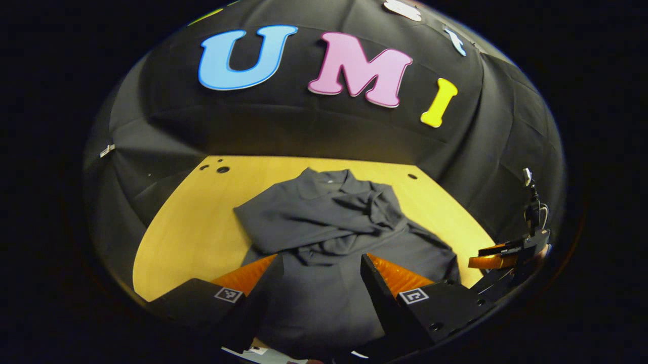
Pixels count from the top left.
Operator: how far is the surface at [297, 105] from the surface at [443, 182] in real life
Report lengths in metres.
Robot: ~0.917 m
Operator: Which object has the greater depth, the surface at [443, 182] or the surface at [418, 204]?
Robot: The surface at [443, 182]
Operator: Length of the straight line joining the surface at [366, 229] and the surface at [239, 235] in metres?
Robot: ~0.272 m
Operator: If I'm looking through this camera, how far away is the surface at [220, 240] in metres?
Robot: ~0.282 m
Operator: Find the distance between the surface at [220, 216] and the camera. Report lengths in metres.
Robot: ~0.348 m
